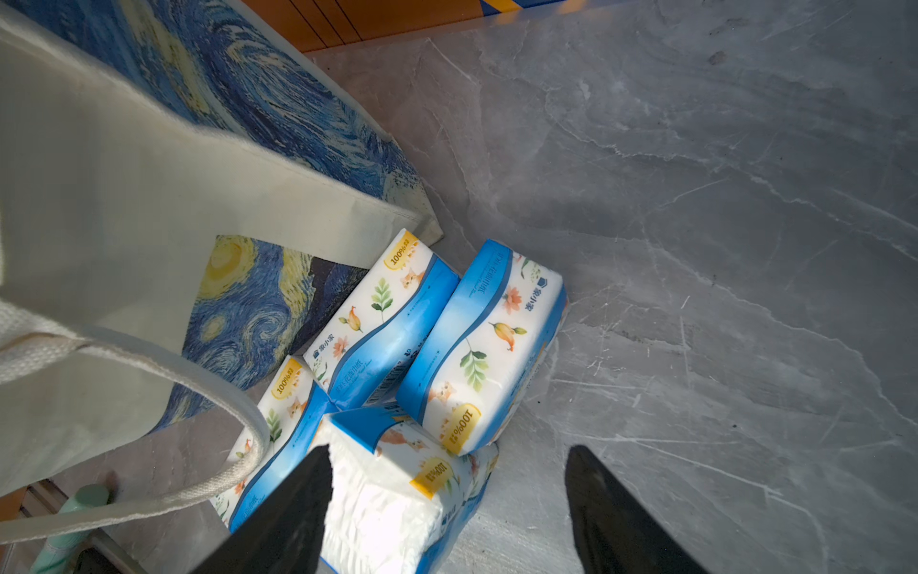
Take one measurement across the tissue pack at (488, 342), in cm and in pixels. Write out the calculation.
Real size ≈ 12.9 cm
Endpoints: (434, 436), (535, 262)
Size in pixels = √((535 − 434)² + (436 − 262)²) = 201 px
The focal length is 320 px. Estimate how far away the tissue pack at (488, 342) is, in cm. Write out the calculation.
Depth = focal length × real size / size in pixels = 320 × 12.9 / 201 = 20.5 cm
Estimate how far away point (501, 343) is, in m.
0.22
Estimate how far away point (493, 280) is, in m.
0.23
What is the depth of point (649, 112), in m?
0.30
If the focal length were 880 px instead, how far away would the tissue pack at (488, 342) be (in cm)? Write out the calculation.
Depth = focal length × real size / size in pixels = 880 × 12.9 / 201 = 56.5 cm
